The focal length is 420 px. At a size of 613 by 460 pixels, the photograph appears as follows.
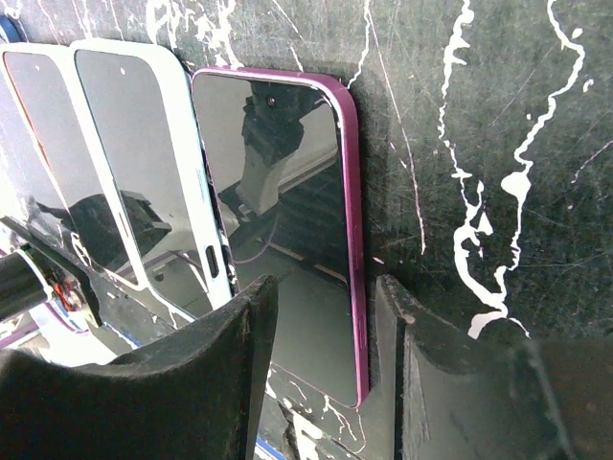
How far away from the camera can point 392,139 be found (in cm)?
12.2

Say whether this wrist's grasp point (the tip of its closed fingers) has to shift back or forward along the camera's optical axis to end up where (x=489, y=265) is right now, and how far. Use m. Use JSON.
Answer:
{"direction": "back", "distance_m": 0.031}

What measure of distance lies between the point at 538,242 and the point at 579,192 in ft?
0.058

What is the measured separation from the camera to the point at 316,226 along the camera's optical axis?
0.489ft

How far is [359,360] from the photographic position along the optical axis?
0.171 m

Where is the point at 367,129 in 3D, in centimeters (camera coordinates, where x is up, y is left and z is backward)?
(3.1, -1.9, -12.6)

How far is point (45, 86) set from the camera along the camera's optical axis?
23.7cm

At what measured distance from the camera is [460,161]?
11.0 centimetres

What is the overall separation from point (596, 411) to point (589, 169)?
0.265 feet

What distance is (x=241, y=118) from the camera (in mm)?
149

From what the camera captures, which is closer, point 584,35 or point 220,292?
point 584,35

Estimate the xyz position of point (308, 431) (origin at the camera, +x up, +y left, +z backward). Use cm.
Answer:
(-12.2, -0.2, -25.0)

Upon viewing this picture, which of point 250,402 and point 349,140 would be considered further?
point 349,140

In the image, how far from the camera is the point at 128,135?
0.203 meters

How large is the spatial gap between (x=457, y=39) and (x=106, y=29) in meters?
0.166

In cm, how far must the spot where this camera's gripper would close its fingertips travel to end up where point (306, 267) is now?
1.7

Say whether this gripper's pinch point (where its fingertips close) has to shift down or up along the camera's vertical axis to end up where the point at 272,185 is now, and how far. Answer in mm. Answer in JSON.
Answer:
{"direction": "up", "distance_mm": 35}

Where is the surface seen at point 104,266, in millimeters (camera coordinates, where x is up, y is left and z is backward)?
(-27, 146, -316)

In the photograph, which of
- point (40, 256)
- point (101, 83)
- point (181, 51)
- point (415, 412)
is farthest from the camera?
point (40, 256)

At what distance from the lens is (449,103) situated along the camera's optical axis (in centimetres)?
10.5

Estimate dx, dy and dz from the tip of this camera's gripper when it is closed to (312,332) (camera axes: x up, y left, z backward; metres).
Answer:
(-0.026, 0.004, -0.033)

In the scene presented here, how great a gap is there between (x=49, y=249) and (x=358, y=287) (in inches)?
16.40

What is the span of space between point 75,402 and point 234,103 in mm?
122

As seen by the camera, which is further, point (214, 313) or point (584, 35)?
point (214, 313)

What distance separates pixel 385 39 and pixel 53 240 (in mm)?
417

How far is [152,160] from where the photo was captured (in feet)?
0.653

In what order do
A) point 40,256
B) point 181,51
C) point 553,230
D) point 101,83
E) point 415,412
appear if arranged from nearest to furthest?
point 415,412 → point 553,230 → point 181,51 → point 101,83 → point 40,256
